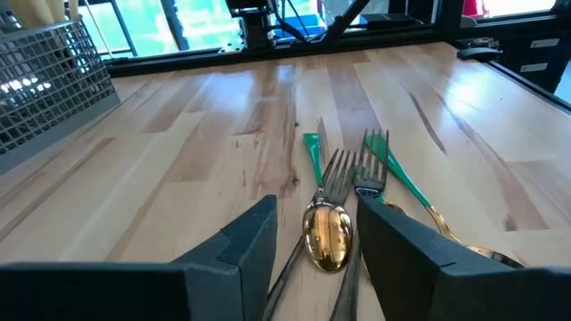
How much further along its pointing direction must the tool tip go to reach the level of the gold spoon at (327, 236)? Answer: Approx. 2.6in
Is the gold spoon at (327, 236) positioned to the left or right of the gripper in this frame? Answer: Right
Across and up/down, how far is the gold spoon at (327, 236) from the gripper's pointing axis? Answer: 0.6in right / 2.2in down
